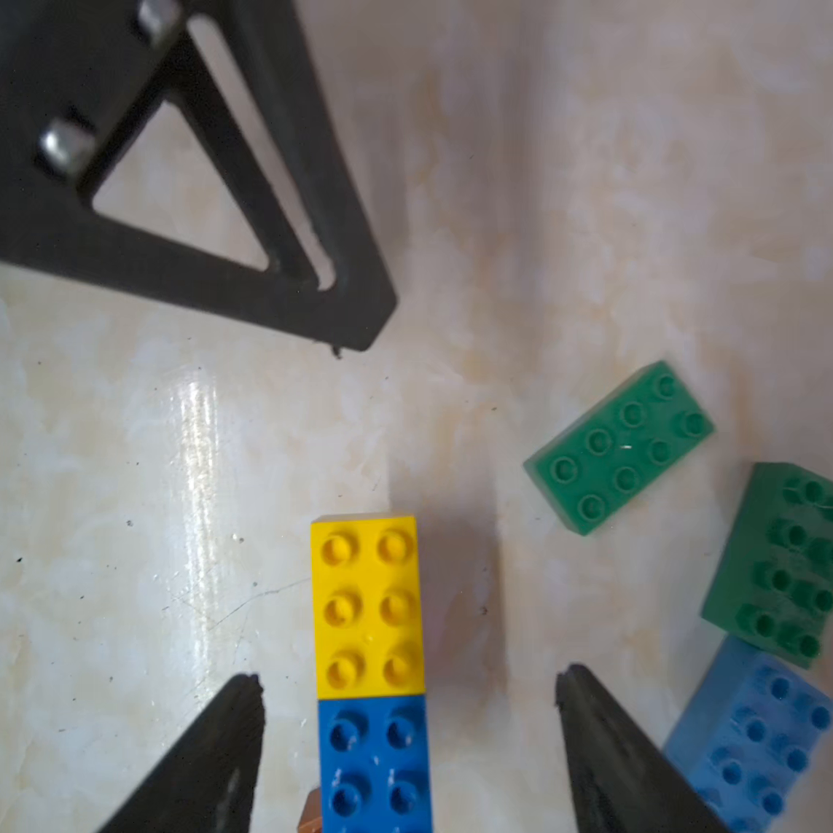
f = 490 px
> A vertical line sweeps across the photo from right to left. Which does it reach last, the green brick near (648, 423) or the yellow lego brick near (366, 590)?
the yellow lego brick
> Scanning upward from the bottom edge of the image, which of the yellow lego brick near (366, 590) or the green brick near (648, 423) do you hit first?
the yellow lego brick
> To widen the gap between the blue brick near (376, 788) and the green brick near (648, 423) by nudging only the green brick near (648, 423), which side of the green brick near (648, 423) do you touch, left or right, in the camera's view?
left
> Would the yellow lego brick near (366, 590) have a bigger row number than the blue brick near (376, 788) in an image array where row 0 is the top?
no
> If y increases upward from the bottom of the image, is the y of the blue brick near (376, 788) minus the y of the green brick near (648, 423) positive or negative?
negative
